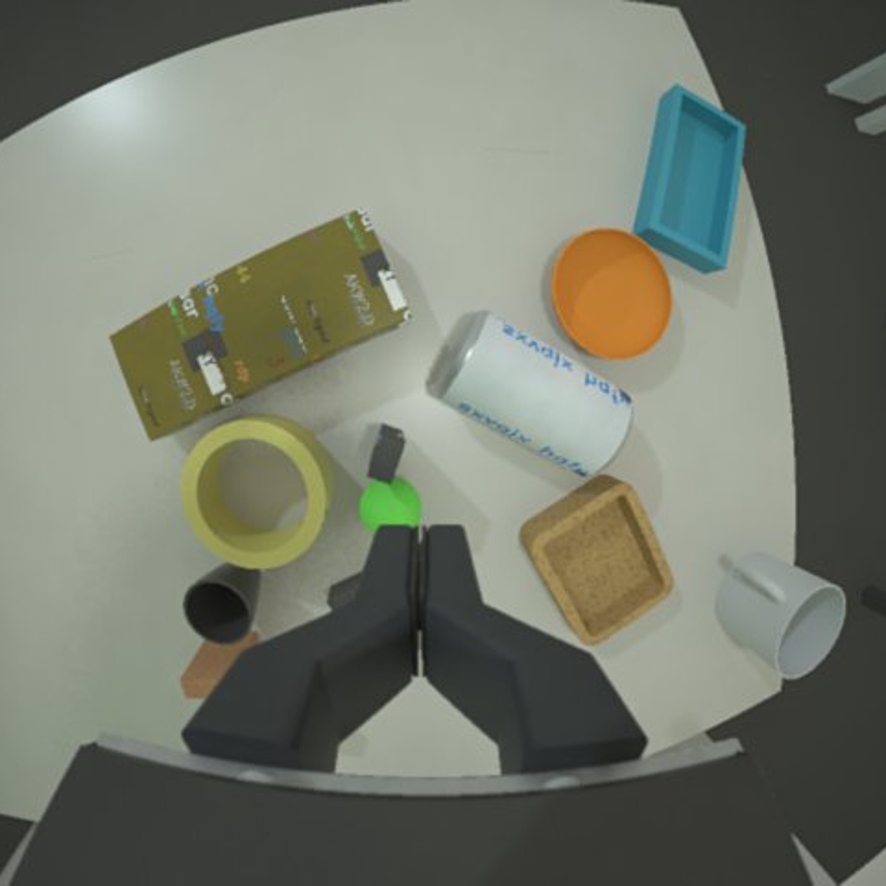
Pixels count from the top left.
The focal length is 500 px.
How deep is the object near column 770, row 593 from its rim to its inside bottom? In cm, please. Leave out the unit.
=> 10
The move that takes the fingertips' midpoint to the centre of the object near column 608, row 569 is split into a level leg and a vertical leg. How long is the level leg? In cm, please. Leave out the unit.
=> 18
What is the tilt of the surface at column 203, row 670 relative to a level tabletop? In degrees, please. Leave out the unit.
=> 89
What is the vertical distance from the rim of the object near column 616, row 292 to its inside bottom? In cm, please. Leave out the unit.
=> 2
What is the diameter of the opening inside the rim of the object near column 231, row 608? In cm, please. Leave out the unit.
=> 5
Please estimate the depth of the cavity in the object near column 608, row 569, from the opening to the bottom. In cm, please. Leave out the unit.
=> 3
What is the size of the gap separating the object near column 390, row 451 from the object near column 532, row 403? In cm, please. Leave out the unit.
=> 3
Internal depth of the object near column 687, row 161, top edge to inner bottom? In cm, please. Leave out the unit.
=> 2
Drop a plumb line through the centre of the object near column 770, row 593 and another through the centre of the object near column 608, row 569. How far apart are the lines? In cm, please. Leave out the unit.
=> 19
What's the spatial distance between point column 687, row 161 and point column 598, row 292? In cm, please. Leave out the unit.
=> 16
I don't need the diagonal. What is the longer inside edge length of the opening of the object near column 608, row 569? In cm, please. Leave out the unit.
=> 10
